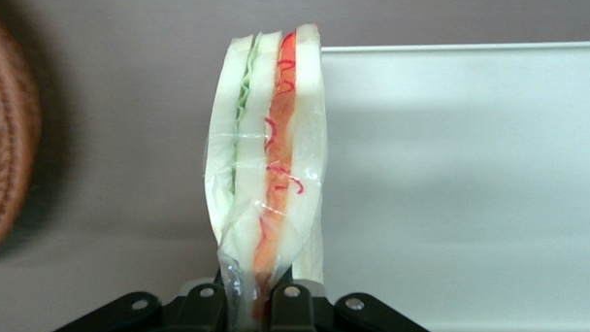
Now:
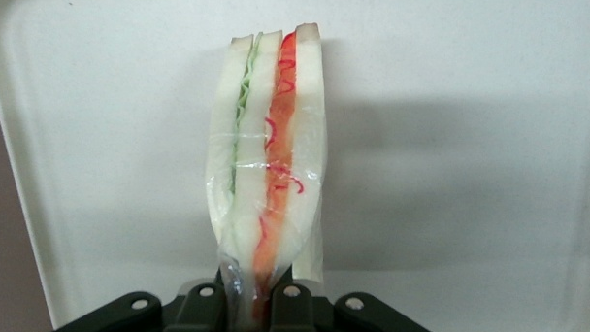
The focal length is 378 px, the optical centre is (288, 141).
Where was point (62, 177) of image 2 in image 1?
hidden
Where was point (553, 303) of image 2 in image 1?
out of view
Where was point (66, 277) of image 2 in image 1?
hidden
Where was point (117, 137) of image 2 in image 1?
hidden
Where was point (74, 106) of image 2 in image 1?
hidden
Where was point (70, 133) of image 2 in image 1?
hidden
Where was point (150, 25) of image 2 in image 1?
[359, 82]
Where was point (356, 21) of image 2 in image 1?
[514, 85]
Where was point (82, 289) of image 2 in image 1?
hidden
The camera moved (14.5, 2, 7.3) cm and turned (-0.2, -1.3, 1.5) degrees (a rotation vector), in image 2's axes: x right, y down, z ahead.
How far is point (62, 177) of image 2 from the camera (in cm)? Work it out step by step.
In image 1: hidden, so can't triangulate
Estimated depth ≈ 25.5 cm
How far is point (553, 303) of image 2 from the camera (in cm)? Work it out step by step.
In image 1: out of view, so can't triangulate
Estimated depth ≈ 25.5 cm
